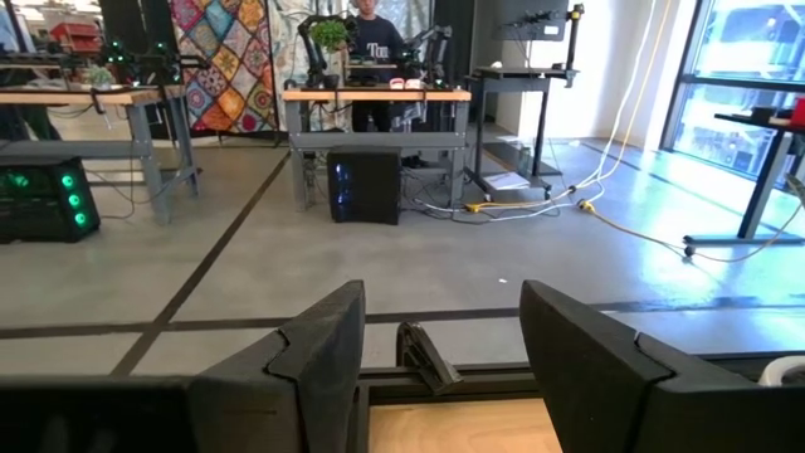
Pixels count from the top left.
**Question:** Which way, up or down in the wrist camera picture, should the jaws move so they point straight at the wood plank seen at (501, 427)? Answer in a sentence.
**Answer:** In the wrist camera image, pointing straight at the wood plank seen at (501, 427) requires the gripper to move down.

**Question:** Distance from the jaw tips to the wood plank seen at (501, 427) along the approach axis, in metres? Answer in a sentence.
**Answer:** Measured along the approach axis, the fingertips are short of the wood plank seen at (501, 427) by 0.128 meters.

**Question:** Relative to the TCP, is the wood plank seen at (501, 427) off to the right? (Y/N)
**Answer:** Y

